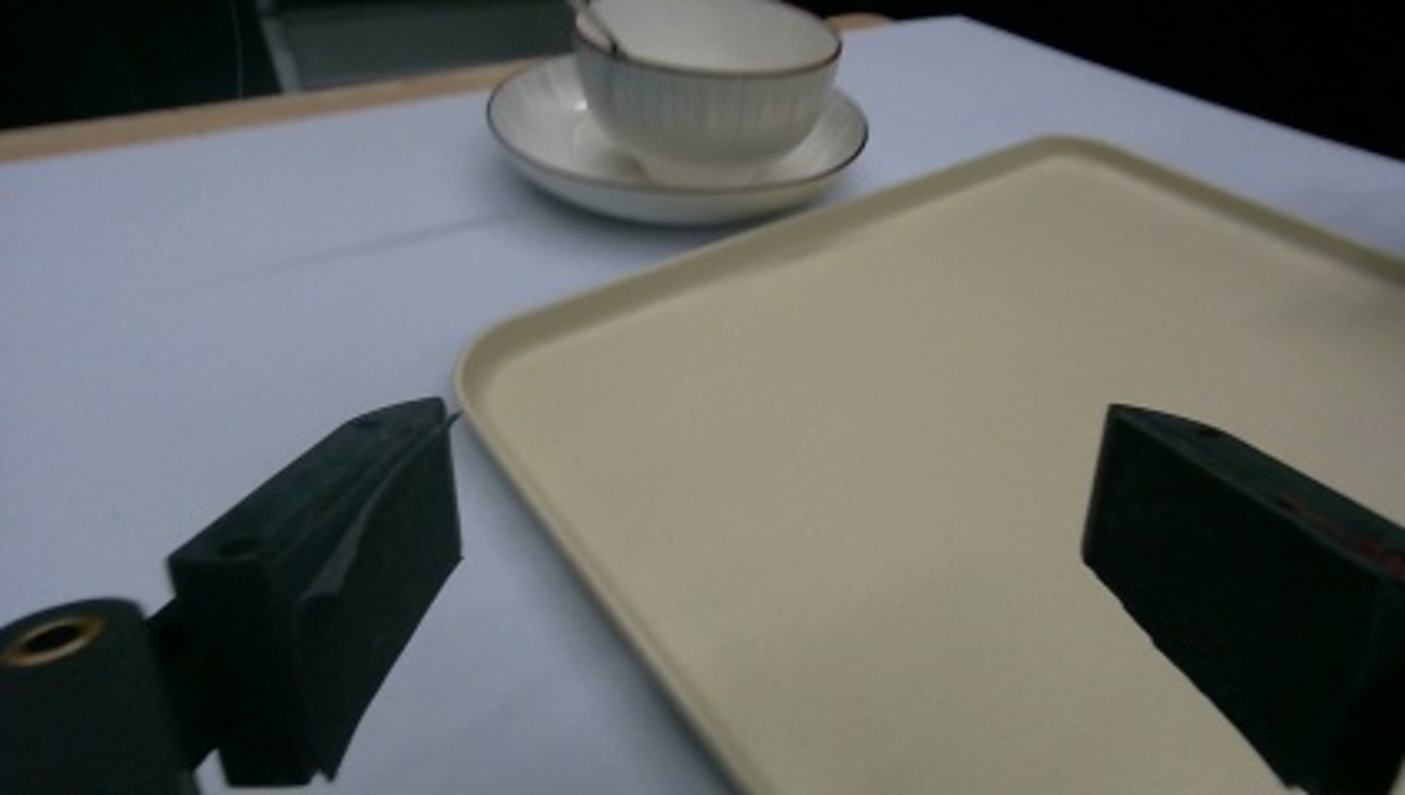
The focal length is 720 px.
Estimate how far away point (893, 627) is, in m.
0.18
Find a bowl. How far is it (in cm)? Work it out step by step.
Position in the image: (714, 104)
Edge pixels: (584, 92), (826, 92)
Apparent size = 826 - 584 = 242 px
Actual size ≈ 10.0 cm
Distance from the camera = focal length × actual size / apparent size = 720 × 10.0 / 242 = 29.8 cm
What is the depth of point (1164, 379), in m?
0.27
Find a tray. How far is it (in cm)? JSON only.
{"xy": [786, 422], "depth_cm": 23.3}
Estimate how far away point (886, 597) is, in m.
0.19
